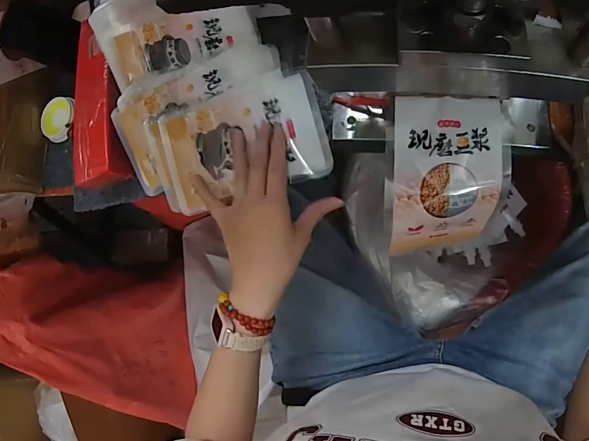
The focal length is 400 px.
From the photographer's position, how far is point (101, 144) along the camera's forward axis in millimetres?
404

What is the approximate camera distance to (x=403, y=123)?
326 millimetres

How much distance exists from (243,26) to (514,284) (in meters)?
0.497

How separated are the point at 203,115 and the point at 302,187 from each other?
0.806 ft

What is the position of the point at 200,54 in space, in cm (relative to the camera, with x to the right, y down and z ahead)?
(-10.8, -18.0, 40.4)

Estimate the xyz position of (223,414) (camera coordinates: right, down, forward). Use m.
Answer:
(-0.077, 0.188, 0.357)

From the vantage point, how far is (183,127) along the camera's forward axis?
0.409m

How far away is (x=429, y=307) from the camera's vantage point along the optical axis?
518mm

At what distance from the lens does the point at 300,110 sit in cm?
38.8

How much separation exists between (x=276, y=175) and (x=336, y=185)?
263 millimetres

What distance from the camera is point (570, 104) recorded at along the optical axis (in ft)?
1.049

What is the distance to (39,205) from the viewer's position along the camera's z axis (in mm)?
970

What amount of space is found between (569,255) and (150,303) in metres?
0.793

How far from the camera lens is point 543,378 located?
41.0cm

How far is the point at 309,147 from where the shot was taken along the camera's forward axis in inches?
15.33

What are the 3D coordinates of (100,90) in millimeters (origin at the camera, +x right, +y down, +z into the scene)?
(-233, -150, 413)

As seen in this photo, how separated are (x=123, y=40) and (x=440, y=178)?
36.4 centimetres
